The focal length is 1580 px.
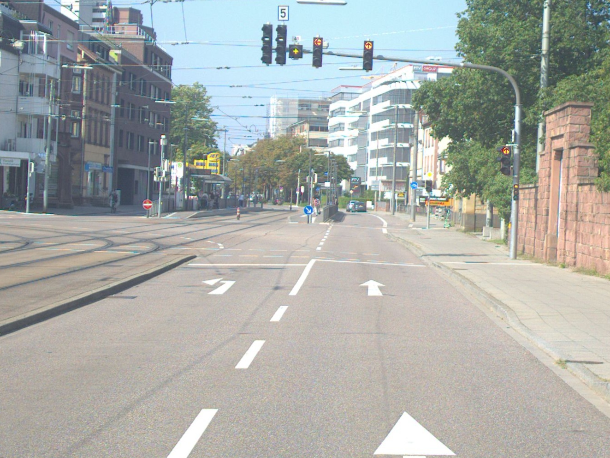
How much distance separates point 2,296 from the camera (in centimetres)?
2347

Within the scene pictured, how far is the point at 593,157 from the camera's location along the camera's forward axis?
35.4 m

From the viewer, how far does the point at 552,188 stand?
143ft

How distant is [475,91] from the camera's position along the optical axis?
181 ft

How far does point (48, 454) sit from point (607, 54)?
1771 inches

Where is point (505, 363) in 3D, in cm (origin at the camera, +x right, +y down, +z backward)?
(197, 132, -1553)

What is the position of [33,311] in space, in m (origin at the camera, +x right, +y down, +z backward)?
(-3.60, 1.08, -21.01)

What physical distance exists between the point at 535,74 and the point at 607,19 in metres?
4.28

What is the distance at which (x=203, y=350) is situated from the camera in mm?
16701

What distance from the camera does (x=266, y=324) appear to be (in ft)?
66.8

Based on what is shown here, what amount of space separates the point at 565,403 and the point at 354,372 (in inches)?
109

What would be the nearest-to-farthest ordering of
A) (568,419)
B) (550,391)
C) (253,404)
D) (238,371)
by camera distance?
(568,419)
(253,404)
(550,391)
(238,371)

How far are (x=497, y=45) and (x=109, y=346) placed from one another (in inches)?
1474

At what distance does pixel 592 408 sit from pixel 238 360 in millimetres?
4823

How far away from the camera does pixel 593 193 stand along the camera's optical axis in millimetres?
35442

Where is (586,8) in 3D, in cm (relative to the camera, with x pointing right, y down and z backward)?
(923, -717, -5160)

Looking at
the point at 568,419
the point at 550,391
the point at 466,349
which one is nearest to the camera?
the point at 568,419

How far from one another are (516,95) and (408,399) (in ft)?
134

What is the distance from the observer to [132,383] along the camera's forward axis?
13.7 meters

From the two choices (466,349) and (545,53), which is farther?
(545,53)

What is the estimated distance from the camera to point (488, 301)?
82.3 feet

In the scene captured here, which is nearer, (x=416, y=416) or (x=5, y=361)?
(x=416, y=416)

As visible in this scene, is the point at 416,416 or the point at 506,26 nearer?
the point at 416,416
